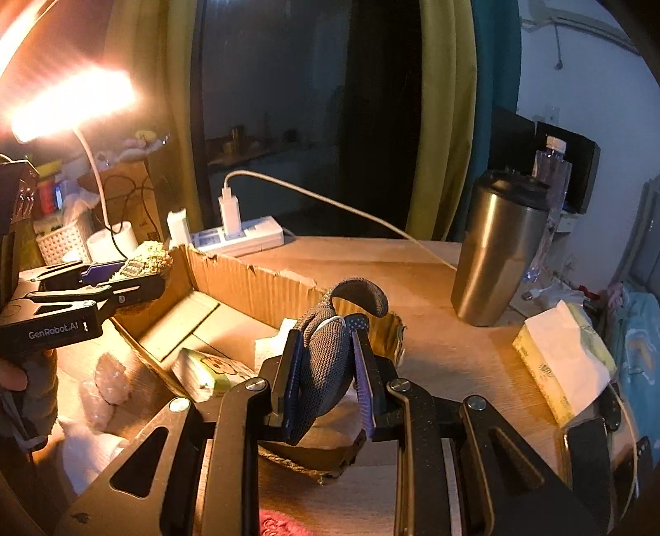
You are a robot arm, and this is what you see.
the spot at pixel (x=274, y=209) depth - 72.8 cm
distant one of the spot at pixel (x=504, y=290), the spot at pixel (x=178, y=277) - the spot at pixel (x=178, y=277)
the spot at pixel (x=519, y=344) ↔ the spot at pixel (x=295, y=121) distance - 70.6 cm
